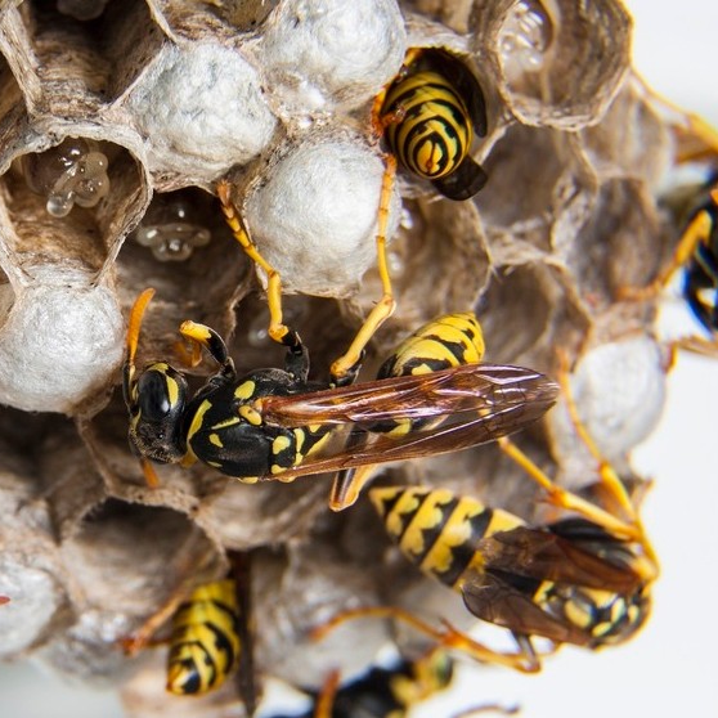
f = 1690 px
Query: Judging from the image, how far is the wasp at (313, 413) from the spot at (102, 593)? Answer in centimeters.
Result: Roughly 1.5 cm
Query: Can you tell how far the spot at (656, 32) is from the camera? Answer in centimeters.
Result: Roughly 8.6 cm
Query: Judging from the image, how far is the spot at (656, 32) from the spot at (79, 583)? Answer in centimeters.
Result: Roughly 4.1 cm
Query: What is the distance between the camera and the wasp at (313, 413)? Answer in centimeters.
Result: Roughly 6.6 cm
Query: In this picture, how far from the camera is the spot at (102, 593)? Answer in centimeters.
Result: Roughly 7.5 cm
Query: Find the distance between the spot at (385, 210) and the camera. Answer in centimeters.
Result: Roughly 6.4 cm
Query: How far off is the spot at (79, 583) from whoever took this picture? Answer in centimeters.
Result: Roughly 7.4 cm
